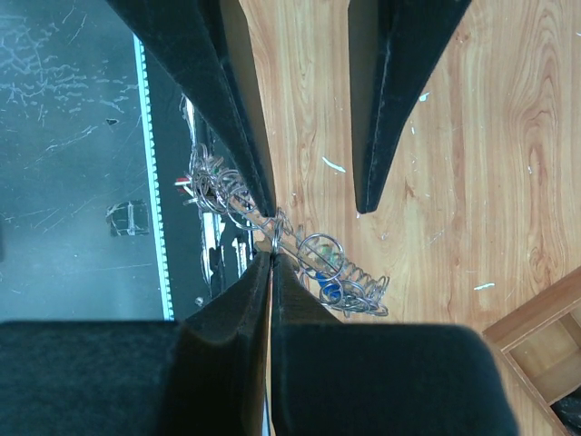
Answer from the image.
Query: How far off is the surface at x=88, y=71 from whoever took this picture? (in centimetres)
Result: Approximately 45.3 centimetres.
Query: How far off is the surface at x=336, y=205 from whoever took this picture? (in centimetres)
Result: Approximately 45.4 centimetres.
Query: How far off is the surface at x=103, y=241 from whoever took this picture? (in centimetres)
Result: Approximately 47.6 centimetres.
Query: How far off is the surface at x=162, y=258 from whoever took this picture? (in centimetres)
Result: Approximately 47.4 centimetres.
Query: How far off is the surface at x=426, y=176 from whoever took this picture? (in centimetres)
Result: Approximately 44.4 centimetres.
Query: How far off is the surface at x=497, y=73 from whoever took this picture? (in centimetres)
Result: Approximately 42.6 centimetres.
